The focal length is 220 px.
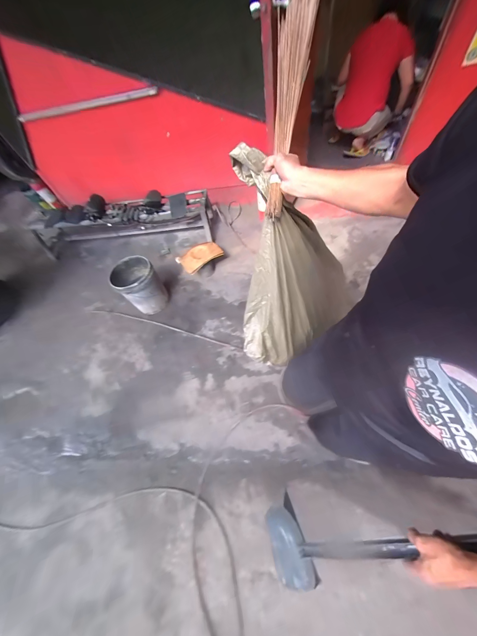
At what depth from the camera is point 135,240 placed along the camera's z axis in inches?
82.02

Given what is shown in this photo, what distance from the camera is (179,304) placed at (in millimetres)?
1634

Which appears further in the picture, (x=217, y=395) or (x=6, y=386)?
(x=6, y=386)

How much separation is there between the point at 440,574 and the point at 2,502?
185.4 centimetres

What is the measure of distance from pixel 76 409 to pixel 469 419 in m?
1.86

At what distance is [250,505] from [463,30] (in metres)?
2.66

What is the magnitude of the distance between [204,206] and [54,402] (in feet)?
5.90

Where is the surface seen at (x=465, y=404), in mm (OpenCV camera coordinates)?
(187, 72, 180)

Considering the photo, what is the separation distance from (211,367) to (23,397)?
130.2cm

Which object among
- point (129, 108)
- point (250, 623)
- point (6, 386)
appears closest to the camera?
point (250, 623)

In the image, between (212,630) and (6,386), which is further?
(6,386)

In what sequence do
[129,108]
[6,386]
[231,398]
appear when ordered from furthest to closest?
[129,108] → [6,386] → [231,398]

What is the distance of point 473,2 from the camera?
1085 mm

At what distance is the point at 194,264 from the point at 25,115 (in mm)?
1723

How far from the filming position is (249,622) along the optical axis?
814 mm

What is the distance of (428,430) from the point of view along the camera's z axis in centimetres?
21.0

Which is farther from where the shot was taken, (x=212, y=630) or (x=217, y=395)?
(x=217, y=395)

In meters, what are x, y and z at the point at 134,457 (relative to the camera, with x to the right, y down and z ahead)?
(-0.588, 0.789, 1.233)

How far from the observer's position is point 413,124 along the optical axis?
147.6 cm

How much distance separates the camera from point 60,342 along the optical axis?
1611 mm

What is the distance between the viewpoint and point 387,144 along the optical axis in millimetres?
1737

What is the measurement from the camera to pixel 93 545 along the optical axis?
100.6 cm

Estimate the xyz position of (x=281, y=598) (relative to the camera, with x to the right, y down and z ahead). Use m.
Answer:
(0.166, 1.086, 0.845)
